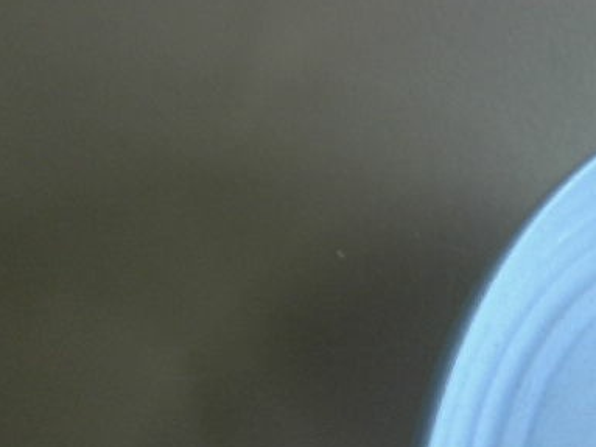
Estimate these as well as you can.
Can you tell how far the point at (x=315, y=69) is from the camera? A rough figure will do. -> 22 cm
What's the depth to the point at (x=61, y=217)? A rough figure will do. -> 21 cm
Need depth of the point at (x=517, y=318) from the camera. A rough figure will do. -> 18 cm
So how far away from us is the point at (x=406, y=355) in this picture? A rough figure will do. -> 23 cm
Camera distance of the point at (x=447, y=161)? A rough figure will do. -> 23 cm
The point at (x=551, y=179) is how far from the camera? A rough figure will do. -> 24 cm
